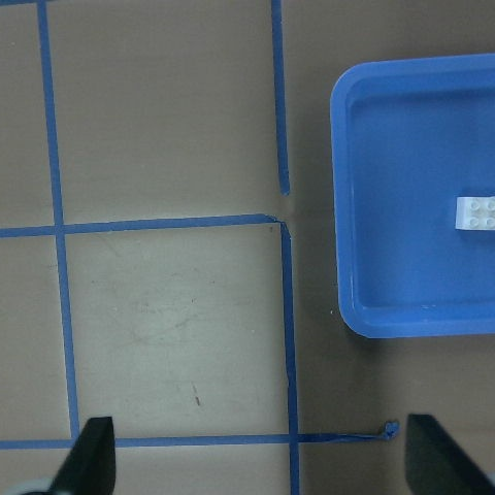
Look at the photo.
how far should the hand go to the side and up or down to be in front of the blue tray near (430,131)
right 19.5 centimetres / up 14.2 centimetres
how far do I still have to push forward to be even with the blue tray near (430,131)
approximately 33.8 centimetres
